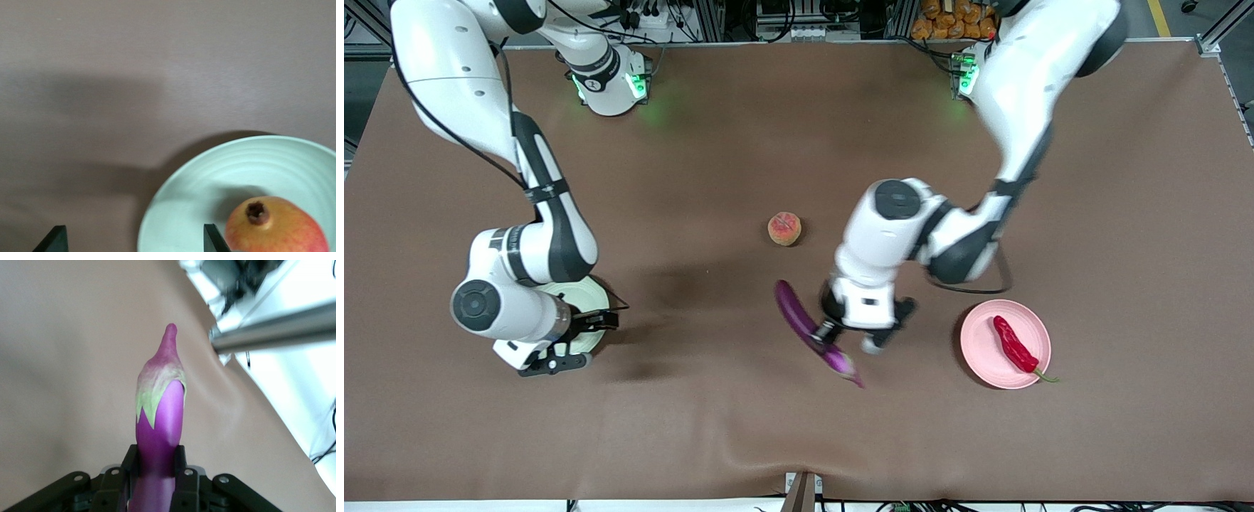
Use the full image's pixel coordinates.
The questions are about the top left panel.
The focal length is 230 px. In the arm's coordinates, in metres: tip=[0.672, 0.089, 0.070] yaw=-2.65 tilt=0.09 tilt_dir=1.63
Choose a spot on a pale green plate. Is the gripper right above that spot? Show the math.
Pale green plate: pixel (197, 209)
Going straight down, the gripper lands at: (142, 189)
Error right in the image ~ 0.056 m
Error up in the image ~ -0.019 m
Image right, in the arm's axes = (cos(yaw), sin(yaw)) = (cos(-2.65), sin(-2.65)) = (-0.882, -0.472)
Image up, in the arm's axes = (-sin(yaw), cos(yaw)) = (0.472, -0.882)
Move = error right * image right + error up * image up = 0.056 * (-0.882, -0.472) + (-0.019) * (0.472, -0.882) = (-0.058, -0.010) m
Goal = tip + move = (0.672, 0.089) + (-0.058, -0.010) = (0.614, 0.079) m
Length of the move = sqrt((-0.058)**2 + (-0.010)**2) = 0.059 m
Lined up (within 0.02 m)? 0.059 >= 0.02, so no
